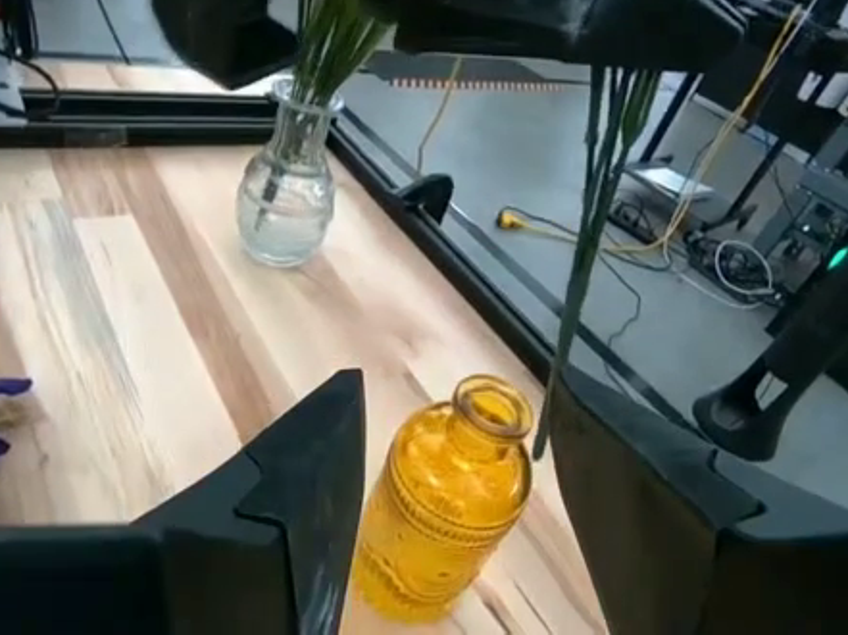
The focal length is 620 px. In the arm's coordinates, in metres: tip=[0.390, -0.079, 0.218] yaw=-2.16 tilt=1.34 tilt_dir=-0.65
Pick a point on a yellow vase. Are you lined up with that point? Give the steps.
Yellow vase: at (452, 503)
Where the gripper would land, going straight down: below the image
Offset right in the image ~ 0.043 m
Offset up in the image ~ 0.079 m
Image right, in the arm's axes = (cos(yaw), sin(yaw)) = (cos(-2.16), sin(-2.16)) = (-0.556, -0.831)
Image up, in the arm's axes = (-sin(yaw), cos(yaw)) = (0.831, -0.556)
Move = offset right * image right + offset up * image up = 0.043 * (-0.556, -0.831) + 0.079 * (0.831, -0.556) = (0.042, -0.080) m
New position = tip + move = (0.390, -0.079) + (0.042, -0.080) = (0.432, -0.159) m
Distance to move = sqrt(0.042**2 + (-0.080)**2) = 0.090 m
Lined up (within 0.02 m)? 0.090 >= 0.02, so no
